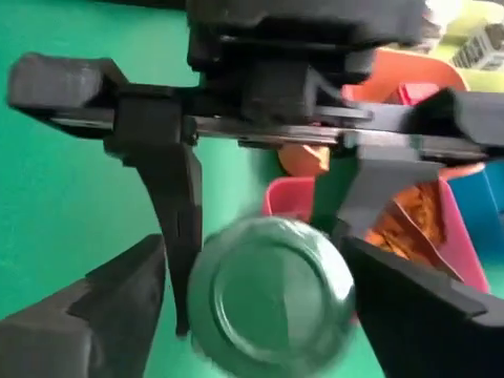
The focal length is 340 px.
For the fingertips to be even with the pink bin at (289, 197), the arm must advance 214mm.
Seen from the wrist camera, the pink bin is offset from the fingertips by 52mm to the right.
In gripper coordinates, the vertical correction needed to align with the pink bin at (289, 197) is 68mm down.
